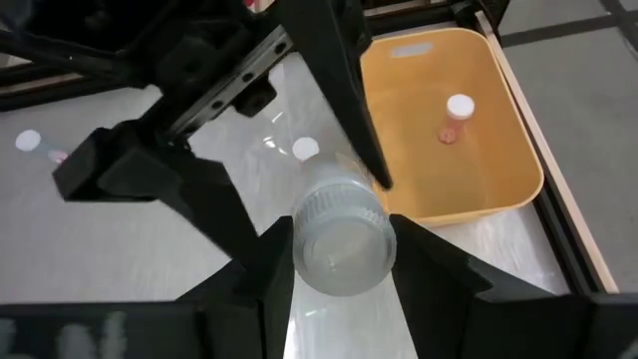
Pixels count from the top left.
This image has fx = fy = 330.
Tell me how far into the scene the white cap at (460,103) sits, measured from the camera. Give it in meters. 0.323 m.
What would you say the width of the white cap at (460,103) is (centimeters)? 2.5 cm.
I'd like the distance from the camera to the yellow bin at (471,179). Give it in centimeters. 35.6 cm.
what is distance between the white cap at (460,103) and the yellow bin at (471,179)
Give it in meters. 0.087 m.
